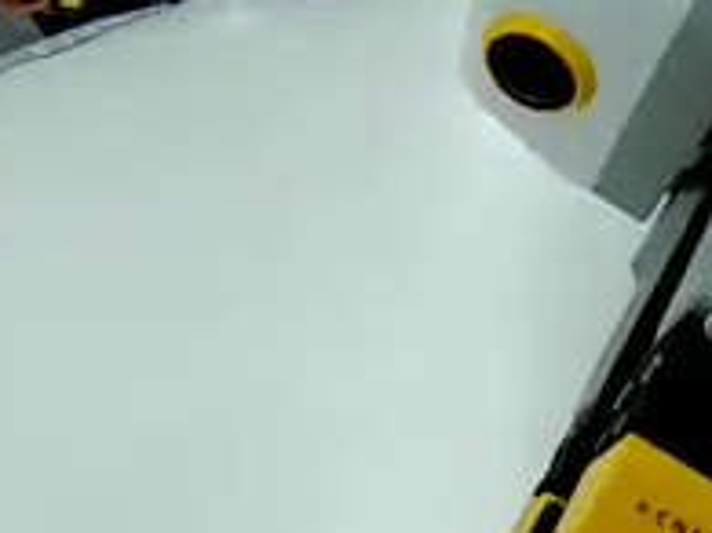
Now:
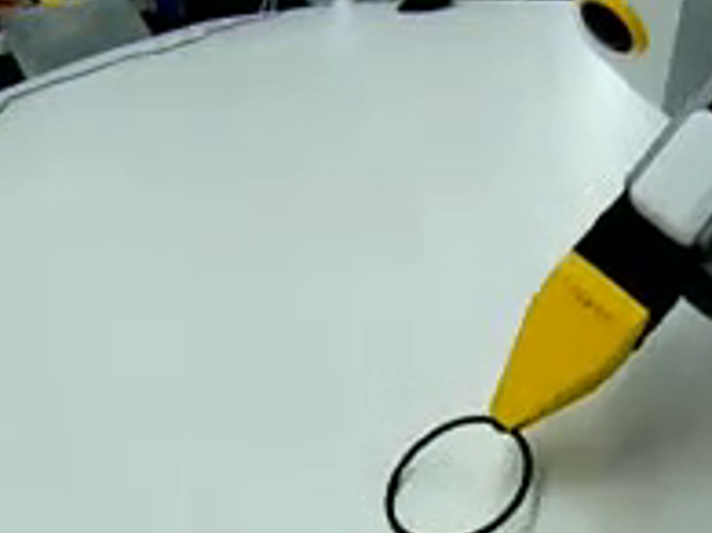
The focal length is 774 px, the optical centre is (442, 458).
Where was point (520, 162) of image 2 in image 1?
[425, 162]
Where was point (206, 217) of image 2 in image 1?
[96, 245]
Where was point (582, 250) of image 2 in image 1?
moved
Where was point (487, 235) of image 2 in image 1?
[395, 250]
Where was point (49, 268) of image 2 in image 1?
out of view
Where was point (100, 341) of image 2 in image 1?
out of view
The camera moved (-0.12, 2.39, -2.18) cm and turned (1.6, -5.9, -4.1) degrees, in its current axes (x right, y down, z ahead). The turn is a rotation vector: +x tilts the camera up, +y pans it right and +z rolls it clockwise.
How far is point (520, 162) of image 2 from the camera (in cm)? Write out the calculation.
Match in image 1: (425, 162)
Lens distortion: too large to triangulate
Estimated depth ~ 46.1 cm
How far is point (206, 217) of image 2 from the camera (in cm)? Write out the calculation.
Match in image 1: (96, 245)
Lens distortion: too large to triangulate
Estimated depth ~ 41.7 cm
